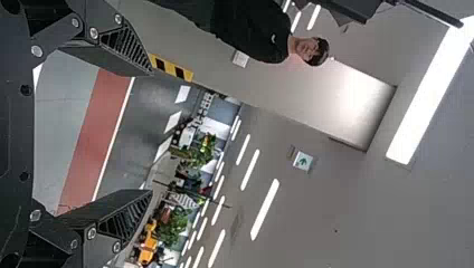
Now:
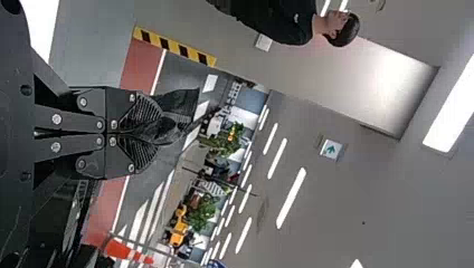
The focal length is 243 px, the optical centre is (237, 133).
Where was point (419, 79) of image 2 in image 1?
[381, 98]
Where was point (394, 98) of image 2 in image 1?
[360, 114]
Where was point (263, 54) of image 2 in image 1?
[239, 69]
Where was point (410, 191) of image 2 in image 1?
[376, 200]
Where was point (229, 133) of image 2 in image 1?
[202, 144]
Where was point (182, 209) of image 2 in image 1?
[152, 224]
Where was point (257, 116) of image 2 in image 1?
[229, 127]
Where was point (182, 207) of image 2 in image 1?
[152, 221]
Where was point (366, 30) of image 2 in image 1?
[332, 49]
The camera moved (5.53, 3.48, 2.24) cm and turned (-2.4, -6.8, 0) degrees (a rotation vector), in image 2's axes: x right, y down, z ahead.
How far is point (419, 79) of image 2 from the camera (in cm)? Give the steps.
Same point in image 1: (381, 98)
Lens distortion: small
Corrected for the turn = (381, 98) rotated by (2.4, 6.8, 0) degrees = (424, 84)
Disparity in x = 424 - 419 = 5 px, too small to triangulate
Depth ≈ 212.6 cm
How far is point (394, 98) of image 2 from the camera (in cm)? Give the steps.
Same point in image 1: (360, 114)
Lens distortion: small
Corrected for the turn = (360, 114) rotated by (2.4, 6.8, 0) degrees = (399, 102)
Disparity in x = 399 - 394 = 5 px, too small to triangulate
Depth ≈ 217.0 cm
